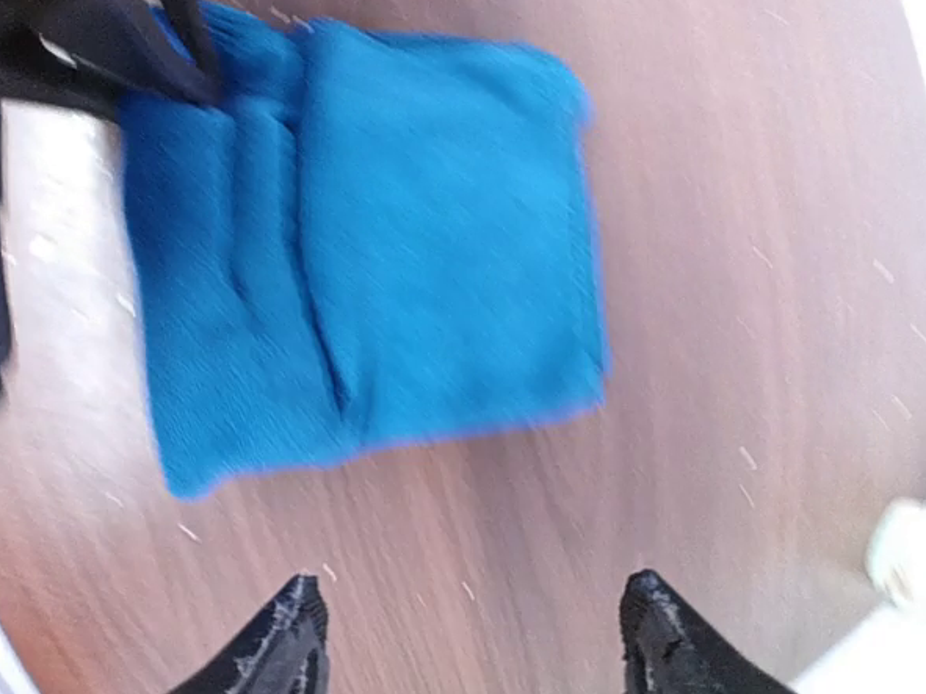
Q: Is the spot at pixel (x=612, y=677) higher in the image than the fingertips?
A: No.
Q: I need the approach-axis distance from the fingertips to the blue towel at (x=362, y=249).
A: Estimated 10.2 cm.
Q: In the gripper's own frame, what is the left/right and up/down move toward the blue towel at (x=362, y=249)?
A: Move 3.6 cm left and 3.9 cm up.
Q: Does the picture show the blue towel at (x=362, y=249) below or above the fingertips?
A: The blue towel at (x=362, y=249) appears above the fingertips in the picture.
